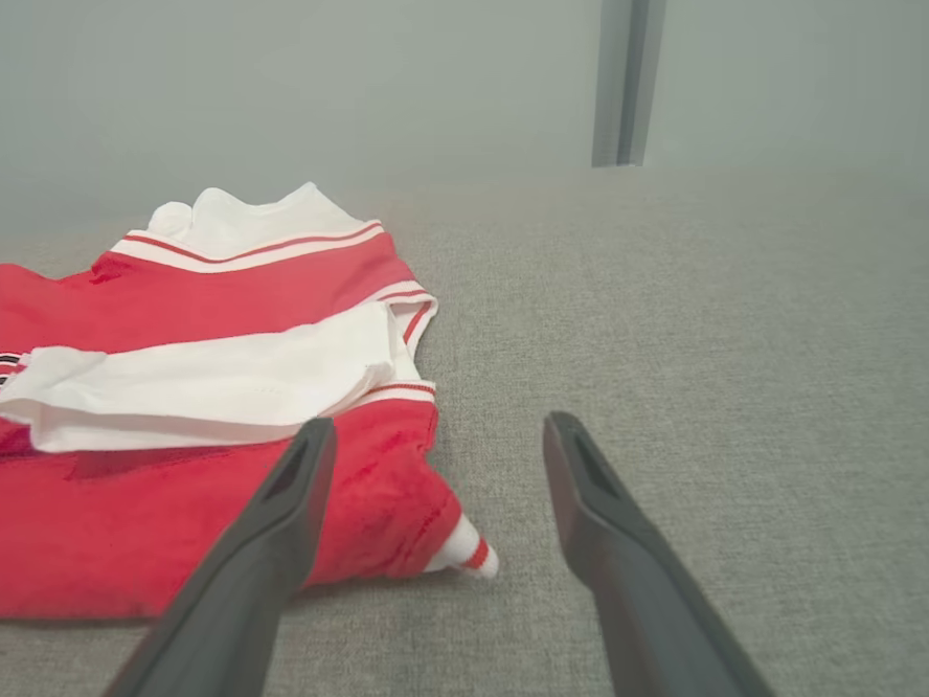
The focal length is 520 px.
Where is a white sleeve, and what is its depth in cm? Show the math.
Pixel: (231, 390)
Edges: (0, 415), (409, 359)
Size in the image = √((409 − 0)² + (415 − 359)²) = 413 px
Physical size ≈ 13.4 cm
Depth = focal length × physical size / size in the image = 520 × 13.4 / 413 = 16.9 cm
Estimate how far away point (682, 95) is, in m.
0.59
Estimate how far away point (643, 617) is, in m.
0.07
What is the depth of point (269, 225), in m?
0.31
